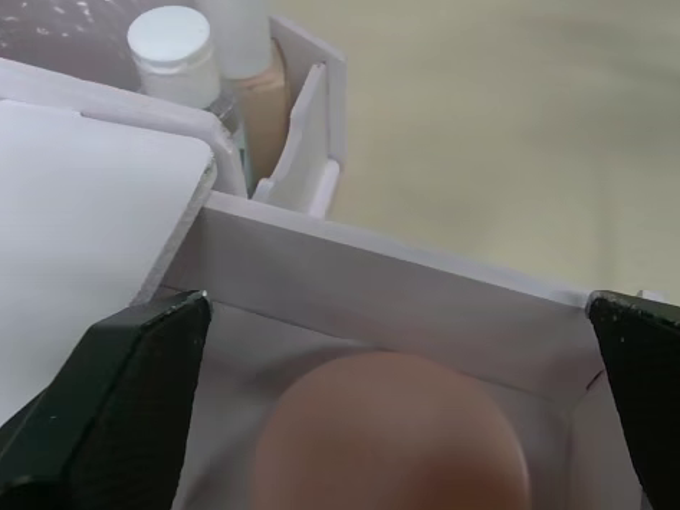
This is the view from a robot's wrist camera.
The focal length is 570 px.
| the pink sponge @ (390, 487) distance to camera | 0.095 meters |
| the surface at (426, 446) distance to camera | 0.098 meters |
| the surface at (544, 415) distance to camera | 0.135 meters |
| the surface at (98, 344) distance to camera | 0.071 meters |
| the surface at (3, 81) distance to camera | 0.128 meters |
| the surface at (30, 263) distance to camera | 0.107 meters |
